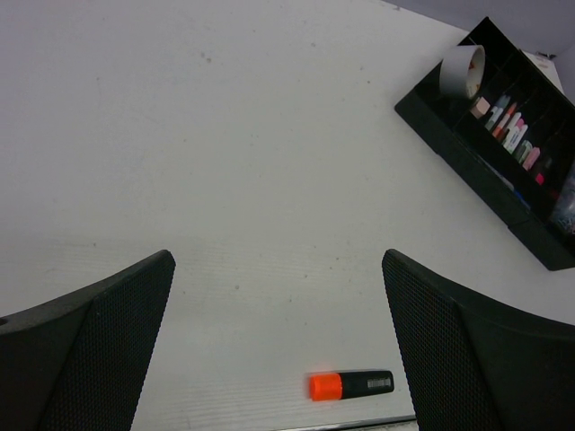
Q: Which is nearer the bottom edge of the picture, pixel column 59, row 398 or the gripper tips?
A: Pixel column 59, row 398.
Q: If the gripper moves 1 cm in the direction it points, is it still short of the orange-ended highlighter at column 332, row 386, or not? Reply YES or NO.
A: YES.
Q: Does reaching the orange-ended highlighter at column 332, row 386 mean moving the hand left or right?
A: right
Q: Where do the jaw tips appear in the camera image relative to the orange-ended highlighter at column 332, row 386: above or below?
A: Above.
